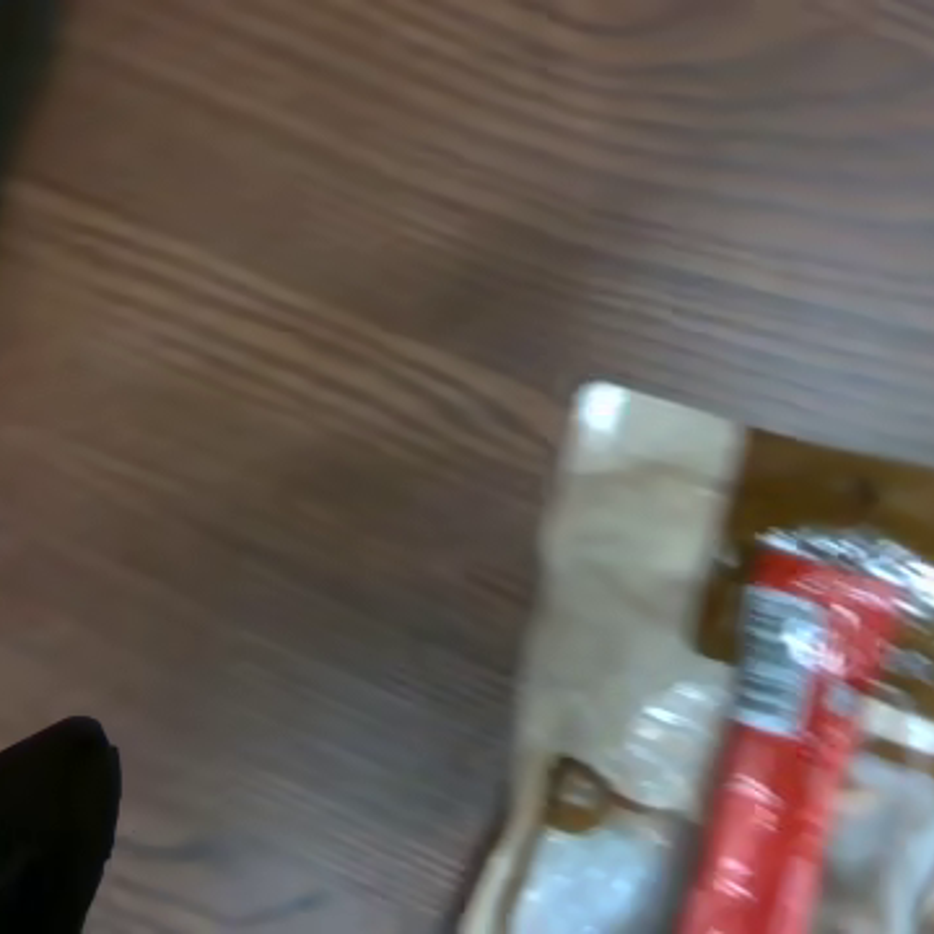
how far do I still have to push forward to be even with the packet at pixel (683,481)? 141 millimetres along the approach axis.
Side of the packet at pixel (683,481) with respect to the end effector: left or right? For the packet at pixel (683,481), it's right.
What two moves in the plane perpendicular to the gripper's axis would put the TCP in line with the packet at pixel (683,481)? The gripper should go 38 millimetres right and 35 millimetres down.
